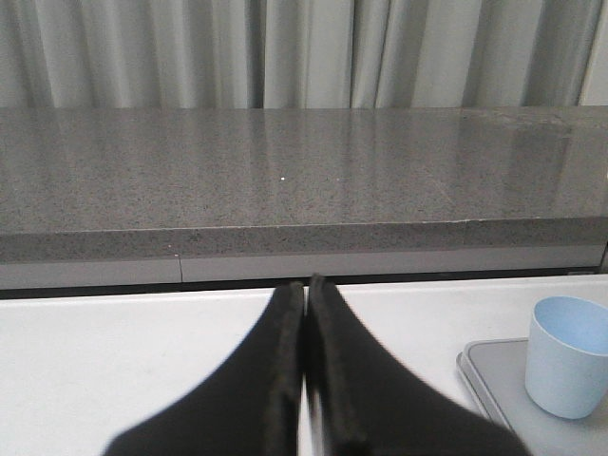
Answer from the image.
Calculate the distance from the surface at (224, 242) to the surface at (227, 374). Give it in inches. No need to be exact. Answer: About 21 inches.
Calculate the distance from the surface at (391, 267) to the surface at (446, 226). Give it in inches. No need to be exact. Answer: About 4 inches.
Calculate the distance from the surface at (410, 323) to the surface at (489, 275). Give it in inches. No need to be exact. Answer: About 7 inches.
